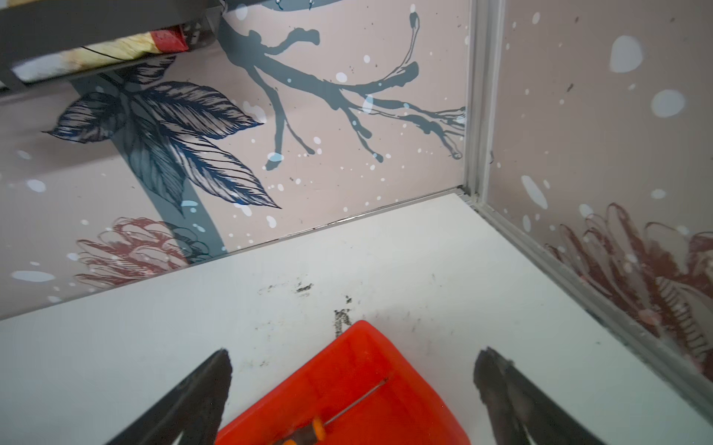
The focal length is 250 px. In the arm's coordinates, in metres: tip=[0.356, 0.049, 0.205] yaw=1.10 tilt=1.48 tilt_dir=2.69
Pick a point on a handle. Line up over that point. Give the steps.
Handle: pixel (308, 429)
Where the gripper would land: below the image
Offset right in the image ≈ -0.071 m
Offset up in the image ≈ 0.045 m
Image right, in the arm's axes = (cos(yaw), sin(yaw)) = (cos(1.10), sin(1.10)) = (0.454, 0.891)
Image up, in the arm's axes = (-sin(yaw), cos(yaw)) = (-0.891, 0.454)
Move = offset right * image right + offset up * image up = -0.071 * (0.454, 0.891) + 0.045 * (-0.891, 0.454) = (-0.072, -0.043) m
Target = tip + move = (0.356, 0.049) + (-0.072, -0.043) = (0.284, 0.006) m
Distance to move = sqrt((-0.072)^2 + (-0.043)^2) = 0.084 m
Lined up already (within 0.02 m)? 0.084 >= 0.02, so no
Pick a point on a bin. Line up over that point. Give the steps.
Bin: pixel (347, 366)
Where the gripper would land: below the image
Offset right in the image ≈ -0.034 m
Offset up in the image ≈ 0.094 m
Image right, in the arm's axes = (cos(yaw), sin(yaw)) = (cos(1.10), sin(1.10)) = (0.454, 0.891)
Image up, in the arm's axes = (-sin(yaw), cos(yaw)) = (-0.891, 0.454)
Move = offset right * image right + offset up * image up = -0.034 * (0.454, 0.891) + 0.094 * (-0.891, 0.454) = (-0.099, 0.012) m
Target = tip + move = (0.356, 0.049) + (-0.099, 0.012) = (0.257, 0.061) m
Distance to move = sqrt((-0.099)^2 + 0.012^2) = 0.100 m
Lined up already (within 0.02 m)? 0.100 >= 0.02, so no
